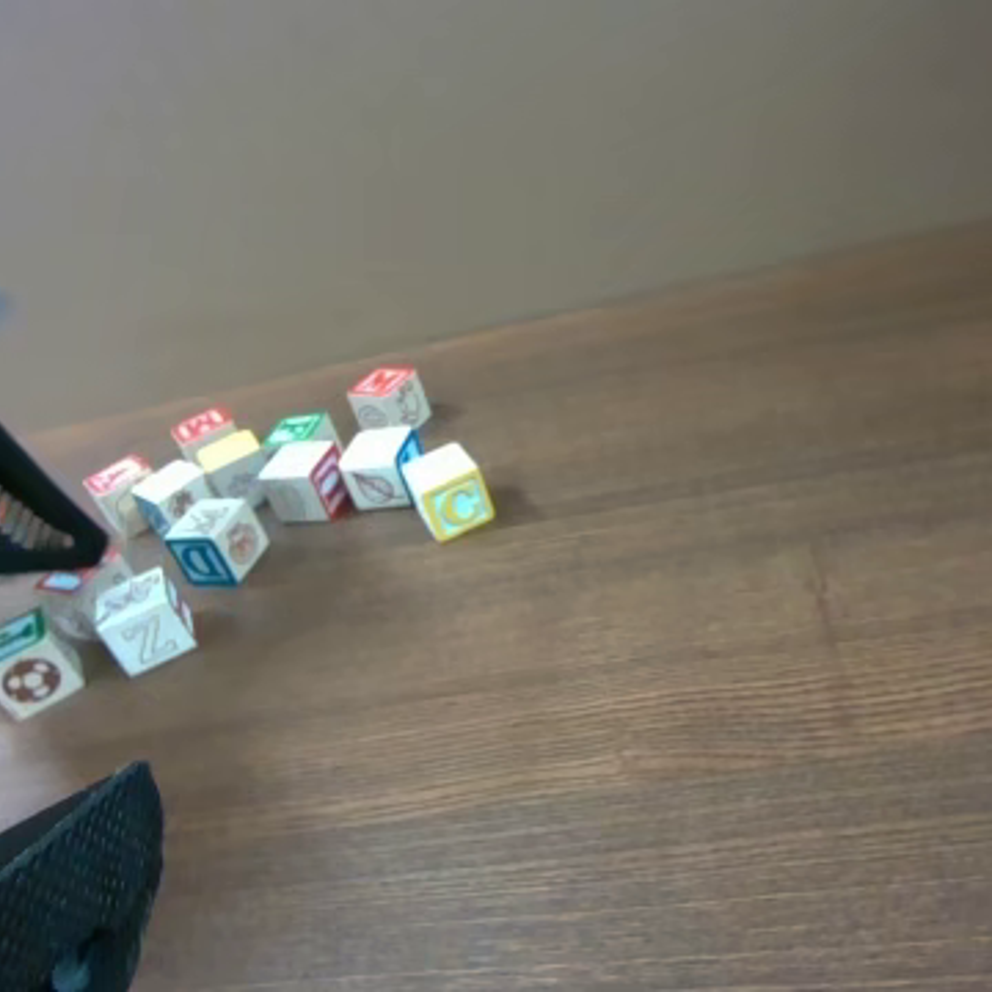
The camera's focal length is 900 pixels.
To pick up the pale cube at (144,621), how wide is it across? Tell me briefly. roughly 3.4 cm
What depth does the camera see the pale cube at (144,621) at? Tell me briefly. The camera is 37.3 cm from the pale cube at (144,621).
